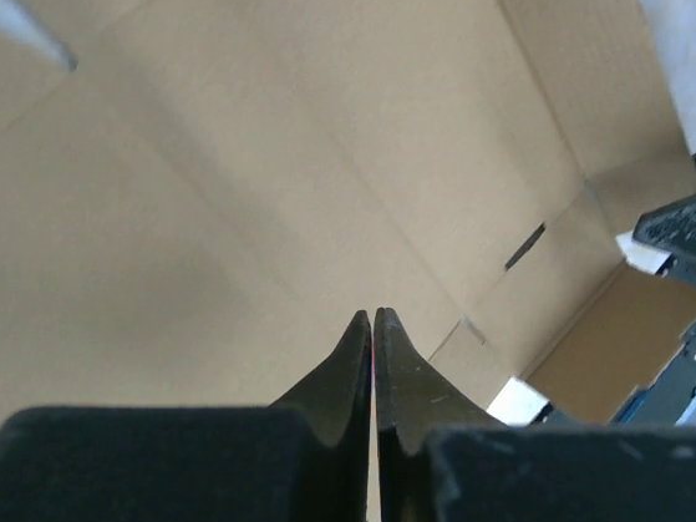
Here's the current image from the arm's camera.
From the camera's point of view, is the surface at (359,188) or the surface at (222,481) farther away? the surface at (359,188)
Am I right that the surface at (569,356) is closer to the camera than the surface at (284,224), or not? no
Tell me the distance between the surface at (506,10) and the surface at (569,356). 0.166 m
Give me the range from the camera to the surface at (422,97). 0.212 m
